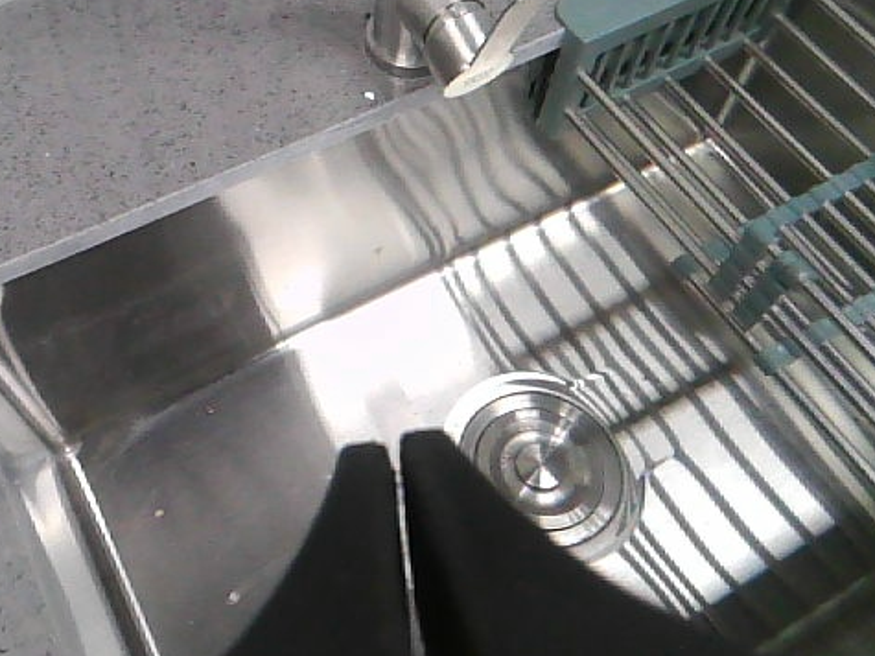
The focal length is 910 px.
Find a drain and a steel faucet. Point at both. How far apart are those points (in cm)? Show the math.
Drain: at (531, 433), depth ≈ 60.4 cm
Steel faucet: at (428, 21), depth ≈ 44.3 cm
Difference across the image ≈ 24.4 cm
Depth difference = 60.4 − 44.3 = 16.1 cm
Distance = √(difference across the image² + depth difference²) = √(24.4² + 16.1²) = 29.2 cm
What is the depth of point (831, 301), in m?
0.47
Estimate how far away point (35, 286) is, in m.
0.45
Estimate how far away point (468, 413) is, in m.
0.61
